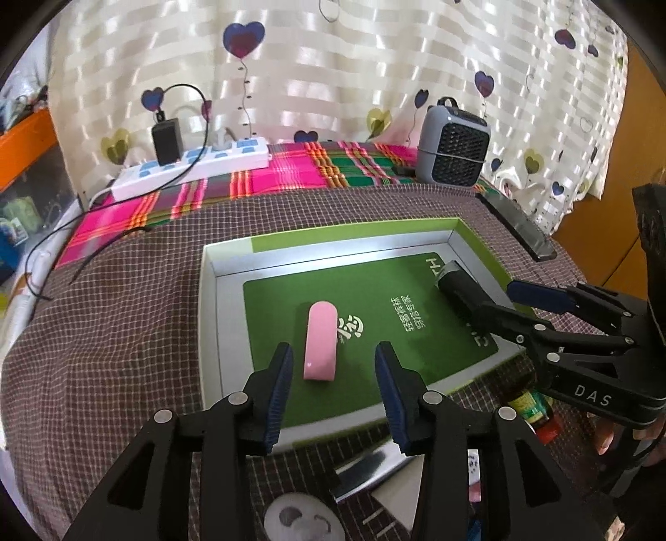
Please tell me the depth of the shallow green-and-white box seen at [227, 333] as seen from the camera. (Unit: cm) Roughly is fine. 17
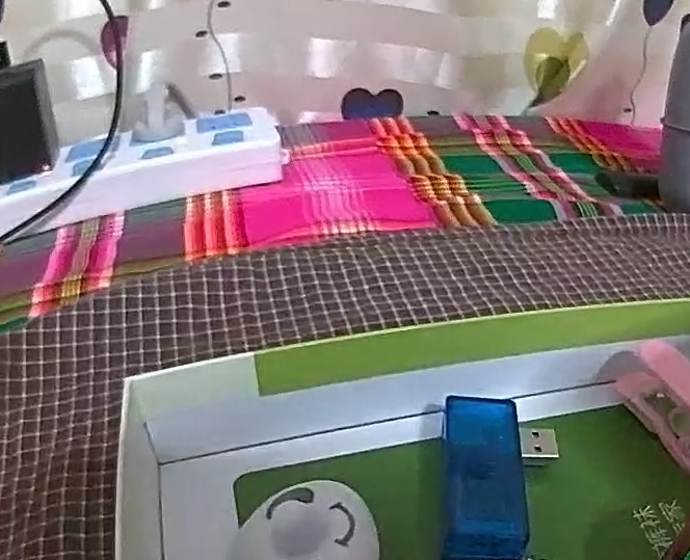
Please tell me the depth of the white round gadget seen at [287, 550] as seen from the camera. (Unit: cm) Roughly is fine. 13
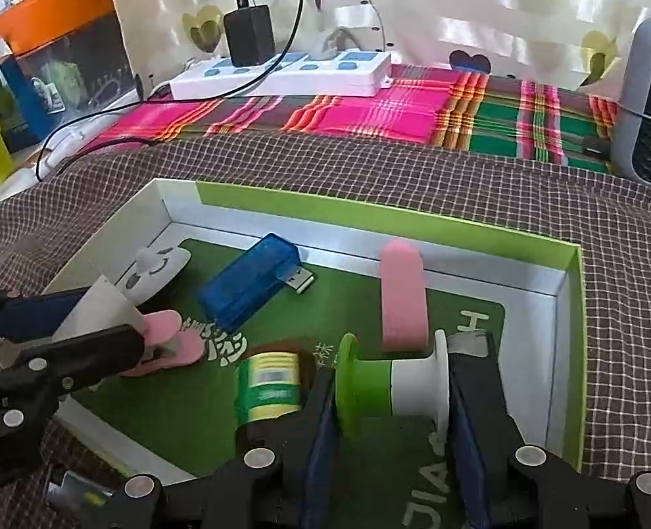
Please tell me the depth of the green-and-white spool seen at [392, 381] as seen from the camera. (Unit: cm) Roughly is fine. 10
